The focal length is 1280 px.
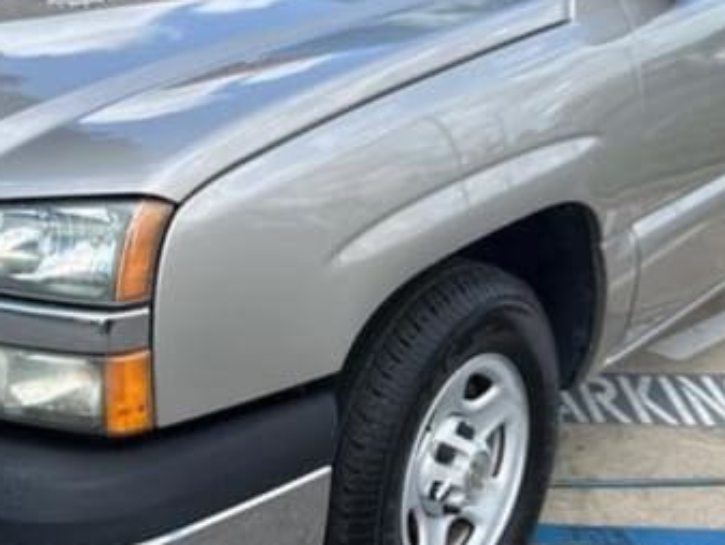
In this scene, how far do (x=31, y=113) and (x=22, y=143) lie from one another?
9 cm

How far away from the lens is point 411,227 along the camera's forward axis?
226 cm

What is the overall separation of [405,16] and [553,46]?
0.32 meters

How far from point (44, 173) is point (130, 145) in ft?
0.46

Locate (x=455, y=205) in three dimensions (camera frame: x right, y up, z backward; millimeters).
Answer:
(167, 123, -2363)

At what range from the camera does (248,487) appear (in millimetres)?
2018

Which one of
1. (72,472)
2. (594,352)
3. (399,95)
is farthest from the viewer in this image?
(594,352)

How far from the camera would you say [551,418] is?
288 centimetres

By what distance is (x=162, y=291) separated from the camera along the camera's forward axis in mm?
1903

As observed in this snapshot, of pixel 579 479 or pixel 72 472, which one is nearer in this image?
pixel 72 472

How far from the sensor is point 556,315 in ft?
10.1

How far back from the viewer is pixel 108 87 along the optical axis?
2163mm

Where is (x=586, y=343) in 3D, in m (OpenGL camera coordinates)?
(0.52, -0.16, -3.06)

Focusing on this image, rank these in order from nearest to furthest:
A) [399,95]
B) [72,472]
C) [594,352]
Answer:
[72,472] < [399,95] < [594,352]

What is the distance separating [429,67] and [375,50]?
11 cm

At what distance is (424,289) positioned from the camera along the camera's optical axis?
2424 millimetres

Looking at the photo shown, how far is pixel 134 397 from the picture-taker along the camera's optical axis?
192 centimetres

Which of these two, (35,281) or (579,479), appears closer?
(35,281)

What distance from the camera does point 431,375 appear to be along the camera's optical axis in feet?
7.85

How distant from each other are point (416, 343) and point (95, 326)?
692 mm

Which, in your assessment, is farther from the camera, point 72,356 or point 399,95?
point 399,95

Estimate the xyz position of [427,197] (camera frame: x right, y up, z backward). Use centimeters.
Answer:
(11, 14, -230)

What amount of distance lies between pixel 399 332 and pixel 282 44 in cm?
58
